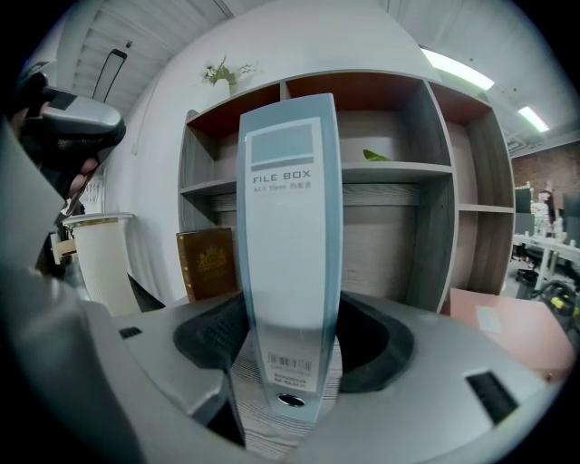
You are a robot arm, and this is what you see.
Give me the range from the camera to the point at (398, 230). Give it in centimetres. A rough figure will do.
~30 centimetres
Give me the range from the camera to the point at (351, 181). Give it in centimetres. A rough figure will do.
~28 centimetres
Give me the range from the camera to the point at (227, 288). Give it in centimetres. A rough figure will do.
~39 centimetres
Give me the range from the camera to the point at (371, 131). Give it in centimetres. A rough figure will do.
~28 centimetres
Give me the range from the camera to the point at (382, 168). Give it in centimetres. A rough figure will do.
~18 centimetres
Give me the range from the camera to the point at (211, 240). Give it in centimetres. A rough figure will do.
~35 centimetres
